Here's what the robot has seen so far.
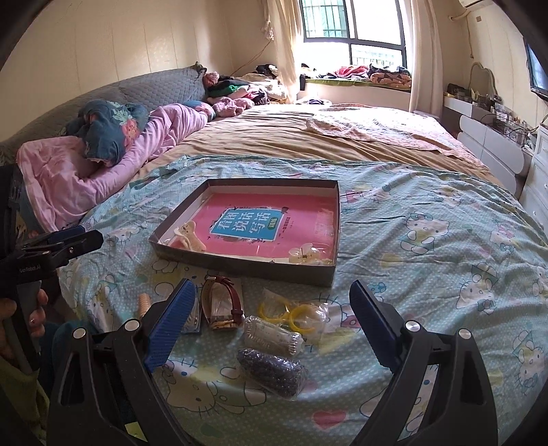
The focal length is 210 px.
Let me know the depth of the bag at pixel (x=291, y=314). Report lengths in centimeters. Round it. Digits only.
22
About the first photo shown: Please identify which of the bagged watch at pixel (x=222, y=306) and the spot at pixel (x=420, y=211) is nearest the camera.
bagged watch at pixel (x=222, y=306)
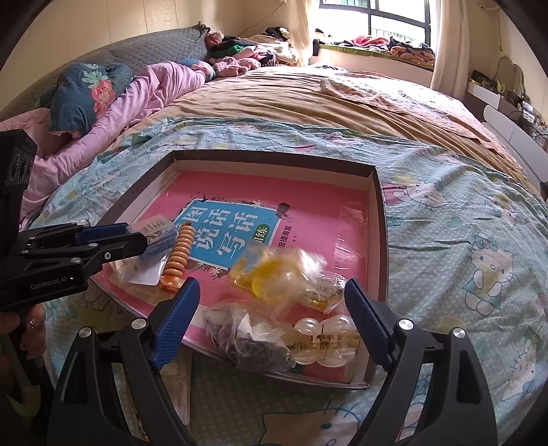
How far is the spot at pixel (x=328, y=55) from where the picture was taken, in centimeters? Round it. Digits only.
190
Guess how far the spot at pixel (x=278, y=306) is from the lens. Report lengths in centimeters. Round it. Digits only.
14
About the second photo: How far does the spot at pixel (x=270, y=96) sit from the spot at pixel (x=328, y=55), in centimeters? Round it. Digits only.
223
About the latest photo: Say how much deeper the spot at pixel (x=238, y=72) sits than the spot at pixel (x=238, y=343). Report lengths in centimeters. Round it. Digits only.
105
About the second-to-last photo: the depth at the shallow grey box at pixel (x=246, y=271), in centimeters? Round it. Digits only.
28
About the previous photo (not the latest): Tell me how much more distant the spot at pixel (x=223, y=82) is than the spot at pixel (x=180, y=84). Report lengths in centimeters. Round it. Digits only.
25
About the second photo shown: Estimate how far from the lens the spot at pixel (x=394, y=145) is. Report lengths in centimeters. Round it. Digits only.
33
